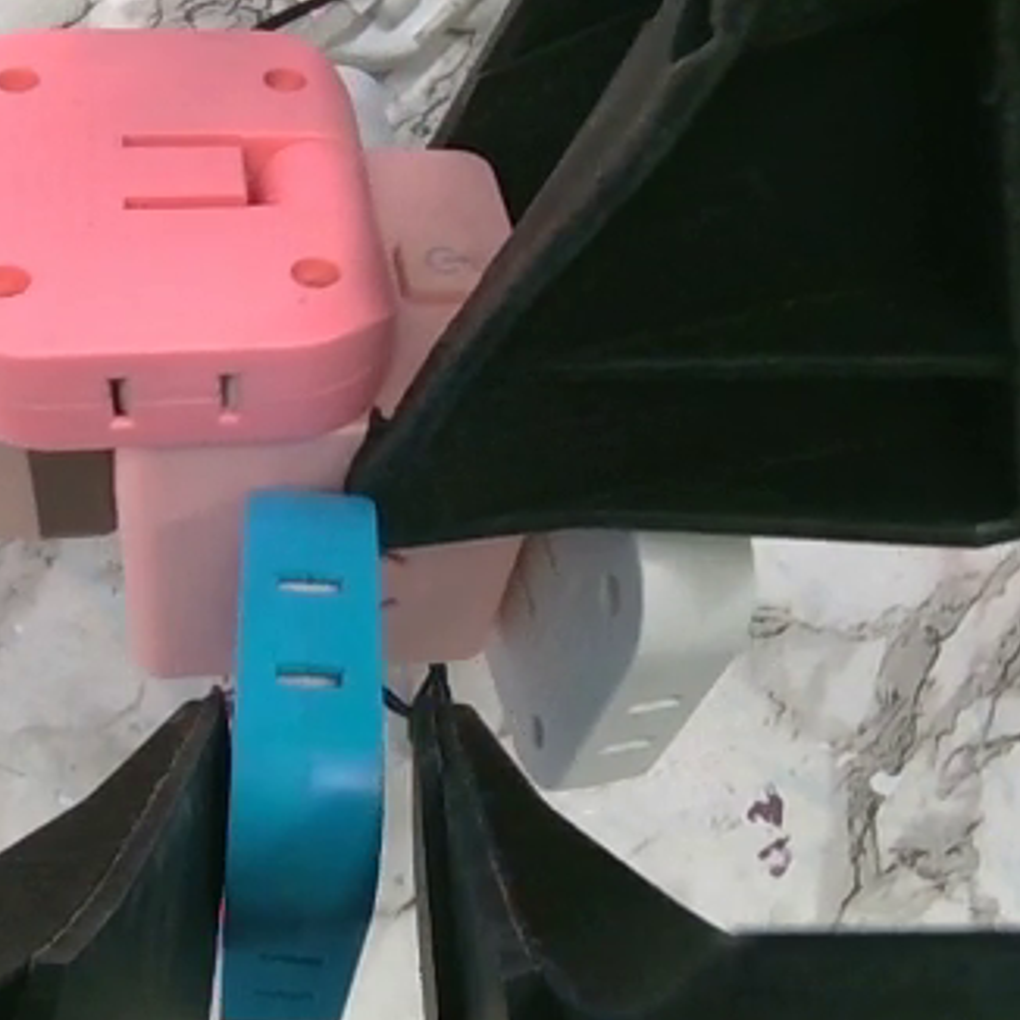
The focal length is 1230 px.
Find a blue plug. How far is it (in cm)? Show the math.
Position in the image: (308, 608)
Edge pixels: (233, 757), (383, 764)
Size in the image = √((383 - 233)² + (764 - 757)²) = 150 px
True size ≈ 1.6 cm
Distance from the camera = focal length × true size / size in the image = 1230 × 1.6 / 150 = 13.1 cm
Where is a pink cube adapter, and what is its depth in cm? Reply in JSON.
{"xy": [161, 186], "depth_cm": 15.3}
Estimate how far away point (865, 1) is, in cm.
9.6
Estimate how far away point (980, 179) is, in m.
0.11
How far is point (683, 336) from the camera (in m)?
0.13
